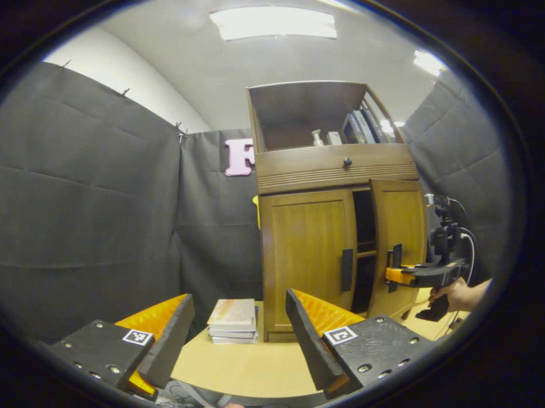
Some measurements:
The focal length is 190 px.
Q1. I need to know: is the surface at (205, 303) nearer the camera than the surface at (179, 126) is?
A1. Yep

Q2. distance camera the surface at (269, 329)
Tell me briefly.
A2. It's roughly 52.0 cm from the lens.

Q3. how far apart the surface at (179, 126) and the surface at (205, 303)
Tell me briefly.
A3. approx 169.1 cm

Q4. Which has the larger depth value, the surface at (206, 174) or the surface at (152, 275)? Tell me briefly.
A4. The surface at (206, 174), it's more distant.

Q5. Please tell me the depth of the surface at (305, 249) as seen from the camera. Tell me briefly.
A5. Somewhere near 53.9 cm.

